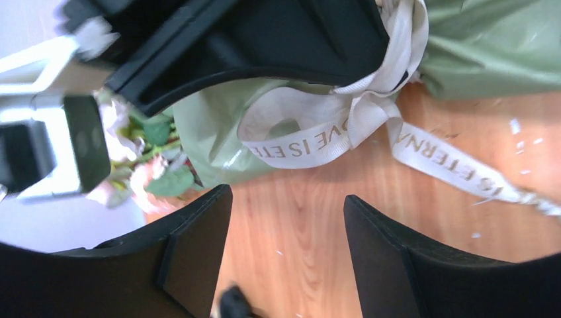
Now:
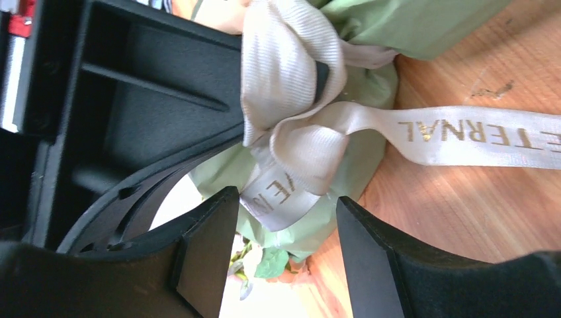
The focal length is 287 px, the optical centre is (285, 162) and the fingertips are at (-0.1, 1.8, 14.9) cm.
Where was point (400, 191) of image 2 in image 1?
[343, 166]
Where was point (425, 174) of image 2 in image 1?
[371, 162]
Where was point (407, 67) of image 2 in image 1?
[406, 94]
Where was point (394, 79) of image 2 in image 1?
[396, 97]
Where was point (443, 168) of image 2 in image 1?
[386, 163]
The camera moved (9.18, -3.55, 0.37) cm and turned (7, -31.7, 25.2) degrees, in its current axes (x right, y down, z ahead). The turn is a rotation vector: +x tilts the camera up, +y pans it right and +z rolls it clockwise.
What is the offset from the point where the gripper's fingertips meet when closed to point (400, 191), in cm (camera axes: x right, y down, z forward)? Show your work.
Match in image 1: (343, 166)
Lens distortion: small
With the camera's turn undone = (343, 166) rotated by (-7, 31.7, -25.2) degrees = (551, 131)
Disparity in x = 551 - 400 = 151 px
Pixels from centre = 551 - 285 = 266 px
Depth = (focal length * move right - pixels from centre * move ahead) / disparity = (287 * 9.18 - 266 * 0.37) / 151 = (2634.66 - 98.42) / 151 = 2536.24 / 151 = 16.8 cm
Right of the camera = (x - centre x) * depth / focal length = (400 - 285) * 16.8 / 287 = 6.7 cm
Down from the camera = (y - centre y) * depth / focal length = (191 - 162) * 16.8 / 287 = 1.7 cm
From the fingertips = (right, down, depth) - fingertips = (6.7, 1.7, 16.8) - (-0.1, 1.8, 14.9) = (6.8, -0.1, 1.9) cm
Between the fingers? no
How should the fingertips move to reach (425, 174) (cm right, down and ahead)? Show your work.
Match in image 1: (371, 162)
Lens distortion: small
With the camera's turn undone = (371, 162) rotated by (-7, 31.7, -25.2) degrees = (596, 107)
Disparity in x = 596 - 425 = 171 px
Pixels from centre = 596 - 285 = 311 px
Depth = (focal length * move right - pixels from centre * move ahead) / disparity = (287 * 9.18 - 311 * 0.37) / 171 = (2634.66 - 115.07) / 171 = 2519.59 / 171 = 14.7 cm
Right of the camera = (x - centre x) * depth / focal length = (425 - 285) * 14.7 / 287 = 7.2 cm
Down from the camera = (y - centre y) * depth / focal length = (174 - 162) * 14.7 / 287 = 0.6 cm
From the fingertips = (right, down, depth) - fingertips = (7.2, 0.6, 14.7) - (-0.1, 1.8, 14.9) = (7.3, -1.2, -0.2) cm
Between the fingers? no
